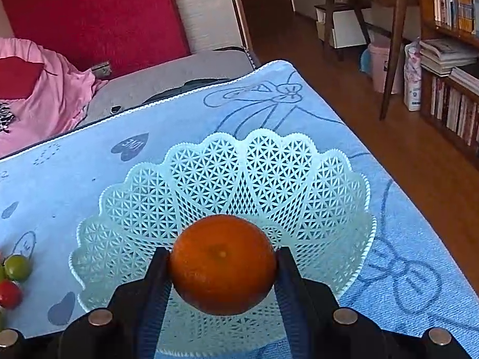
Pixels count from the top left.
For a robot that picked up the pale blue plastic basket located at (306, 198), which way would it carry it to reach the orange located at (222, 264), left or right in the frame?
left

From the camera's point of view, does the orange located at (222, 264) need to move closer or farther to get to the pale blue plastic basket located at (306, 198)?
farther

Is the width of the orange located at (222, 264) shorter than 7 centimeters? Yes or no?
yes

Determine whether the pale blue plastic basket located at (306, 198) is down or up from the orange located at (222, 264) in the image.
up

